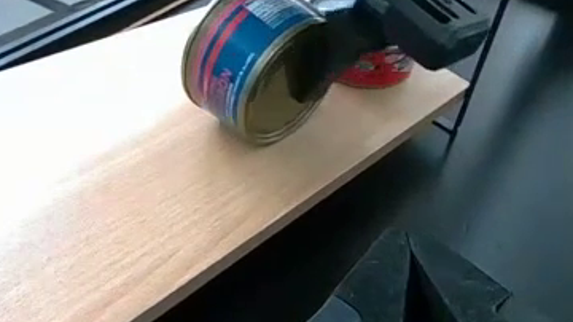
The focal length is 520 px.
### Measure how far the blue-labelled tin near [253, 56] sits above or below the gripper's centerline in the wrist view. Tell me briefly.
Looks like 1.8 cm up.

### L/R offset to the blue-labelled tin near [253, 56] from the tips? Tell me briefly.
From here, 6.6 cm to the left.

### Robot, how far forward along the gripper's axis is the blue-labelled tin near [253, 56] from your fingertips? Tell me briefly.
Close to 17.0 cm.

